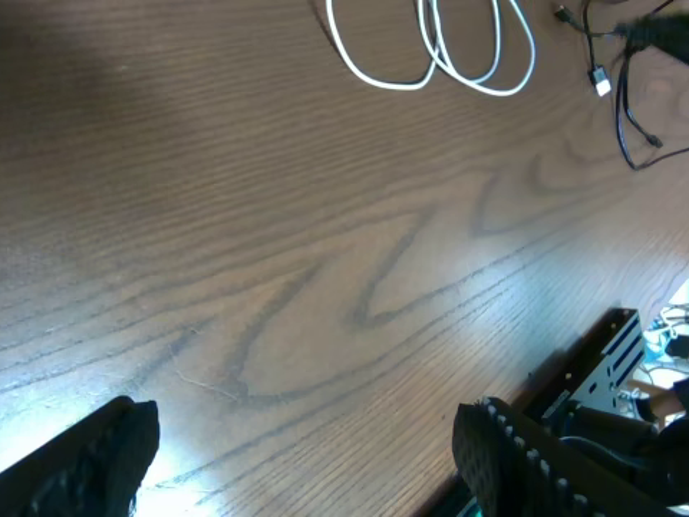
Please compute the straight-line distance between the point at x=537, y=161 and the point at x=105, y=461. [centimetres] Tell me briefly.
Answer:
About 44.9 cm.
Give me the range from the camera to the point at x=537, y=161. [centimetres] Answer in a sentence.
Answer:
It's 44.7 cm away.
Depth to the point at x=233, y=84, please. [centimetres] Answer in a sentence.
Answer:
The point at x=233, y=84 sits about 24.6 cm away.
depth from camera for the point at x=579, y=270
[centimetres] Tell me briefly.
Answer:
Somewhere near 50.0 cm.
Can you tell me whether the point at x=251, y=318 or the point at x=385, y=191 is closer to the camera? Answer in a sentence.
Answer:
Pretty sure it's the point at x=251, y=318.
